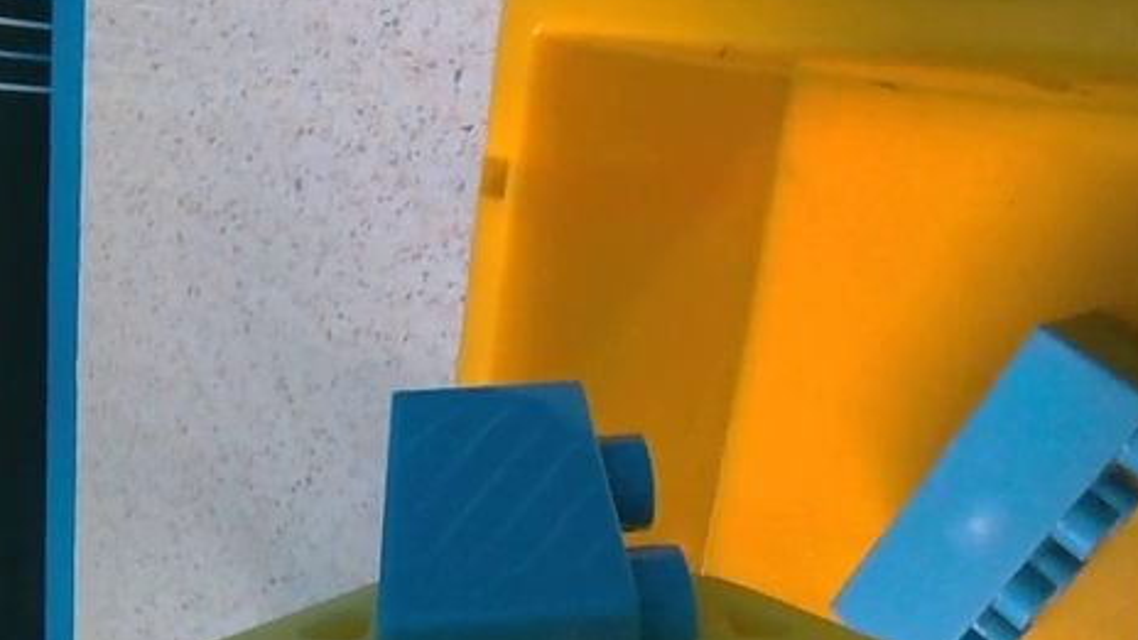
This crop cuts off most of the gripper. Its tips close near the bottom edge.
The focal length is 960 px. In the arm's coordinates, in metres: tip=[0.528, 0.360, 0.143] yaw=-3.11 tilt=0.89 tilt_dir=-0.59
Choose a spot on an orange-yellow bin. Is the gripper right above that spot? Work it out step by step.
Orange-yellow bin: pixel (786, 207)
Going straight down, the gripper lands at: (933, 485)
Offset right in the image ≈ -0.043 m
Offset up in the image ≈ 0.049 m
Image right, in the arm's axes = (cos(yaw), sin(yaw)) = (cos(-3.11), sin(-3.11)) = (-1.000, -0.032)
Image up, in the arm's axes = (-sin(yaw), cos(yaw)) = (0.032, -1.000)
Move = offset right × image right + offset up × image up = -0.043 × (-1.000, -0.032) + 0.049 × (0.032, -1.000) = (0.045, -0.048) m
Goal = tip + move = (0.528, 0.360) + (0.045, -0.048) = (0.573, 0.312) m
Distance to move = √(0.045² + (-0.048)²) = 0.066 m
Lined up (within 0.02 m)? 0.066 ≥ 0.02, so no
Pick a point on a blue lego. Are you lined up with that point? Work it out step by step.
Blue lego: pixel (1058, 457)
Going straight down, the gripper lands at: (933, 485)
Offset right in the image ≈ 0.019 m
Offset up in the image ≈ 0.006 m
Image right, in the arm's axes = (cos(yaw), sin(yaw)) = (cos(-3.11), sin(-3.11)) = (-1.000, -0.032)
Image up, in the arm's axes = (-sin(yaw), cos(yaw)) = (0.032, -1.000)
Move = offset right × image right + offset up × image up = 0.019 × (-1.000, -0.032) + 0.006 × (0.032, -1.000) = (-0.019, -0.007) m
Goal = tip + move = (0.528, 0.360) + (-0.019, -0.007) = (0.509, 0.353) m
Distance to move = √((-0.019)² + (-0.007)²) = 0.02025 m
Lined up (within 0.02 m)? 0.02025 ≥ 0.02, so no
